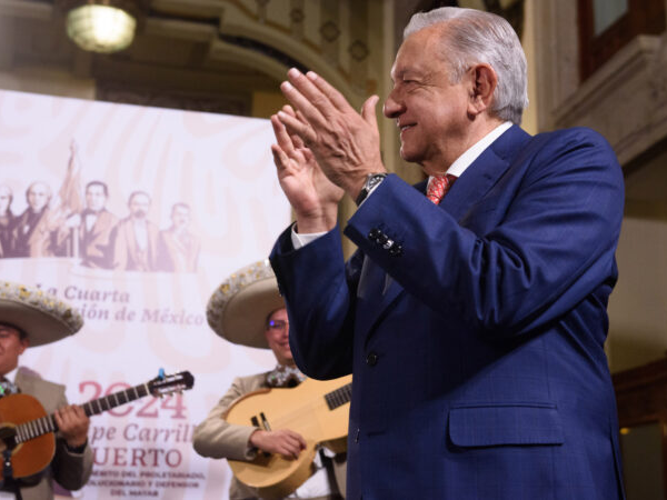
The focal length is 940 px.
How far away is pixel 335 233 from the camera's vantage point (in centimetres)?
160

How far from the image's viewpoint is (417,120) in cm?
164

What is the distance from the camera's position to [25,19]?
9.62 metres

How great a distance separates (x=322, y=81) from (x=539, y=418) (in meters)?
0.58

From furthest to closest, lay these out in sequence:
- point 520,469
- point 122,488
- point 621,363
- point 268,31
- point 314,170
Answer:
point 268,31 > point 621,363 > point 122,488 > point 314,170 > point 520,469

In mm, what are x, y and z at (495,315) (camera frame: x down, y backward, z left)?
(87, -1257, -216)

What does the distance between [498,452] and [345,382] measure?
2451 millimetres

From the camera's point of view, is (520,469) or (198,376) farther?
(198,376)

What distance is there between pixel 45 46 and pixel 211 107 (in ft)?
6.70

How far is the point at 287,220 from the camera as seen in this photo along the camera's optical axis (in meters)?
3.93

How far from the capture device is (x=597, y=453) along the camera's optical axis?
52.1 inches

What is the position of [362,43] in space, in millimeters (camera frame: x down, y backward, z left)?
(-2018, -9196, -288)

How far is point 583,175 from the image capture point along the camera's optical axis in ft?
4.63

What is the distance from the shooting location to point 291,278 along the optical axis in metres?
1.62

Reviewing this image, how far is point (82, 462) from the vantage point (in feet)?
11.3

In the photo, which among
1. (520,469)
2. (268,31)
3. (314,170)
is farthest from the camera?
(268,31)

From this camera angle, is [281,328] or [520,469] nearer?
[520,469]

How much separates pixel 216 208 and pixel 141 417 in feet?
2.95

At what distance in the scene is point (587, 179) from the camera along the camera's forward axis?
1.41m

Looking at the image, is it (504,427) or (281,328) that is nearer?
(504,427)

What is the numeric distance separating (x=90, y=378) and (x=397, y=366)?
2.43 meters

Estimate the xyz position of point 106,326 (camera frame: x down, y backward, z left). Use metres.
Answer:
(0.30, -3.64, 0.88)

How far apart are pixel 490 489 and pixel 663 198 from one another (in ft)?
20.0
